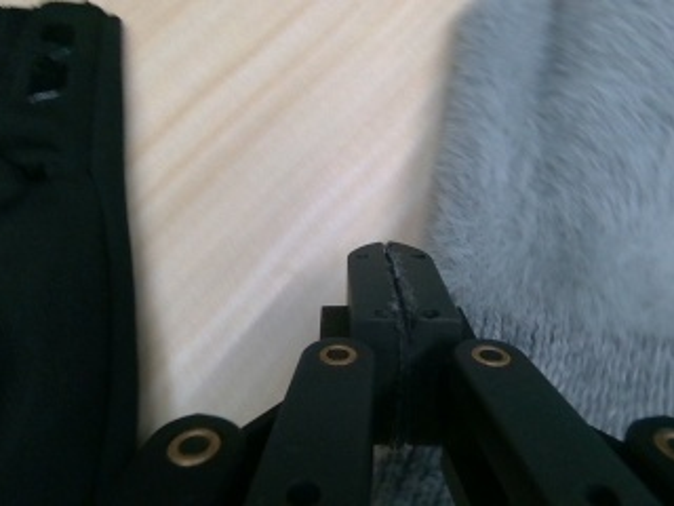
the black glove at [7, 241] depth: 5.0 inches
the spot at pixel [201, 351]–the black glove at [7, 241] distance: 2.4 inches
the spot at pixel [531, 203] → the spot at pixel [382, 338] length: 2.7 inches
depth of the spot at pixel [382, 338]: 3.1 inches
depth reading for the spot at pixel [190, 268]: 5.3 inches
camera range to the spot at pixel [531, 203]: 4.9 inches
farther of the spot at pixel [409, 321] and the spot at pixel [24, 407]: the spot at pixel [24, 407]
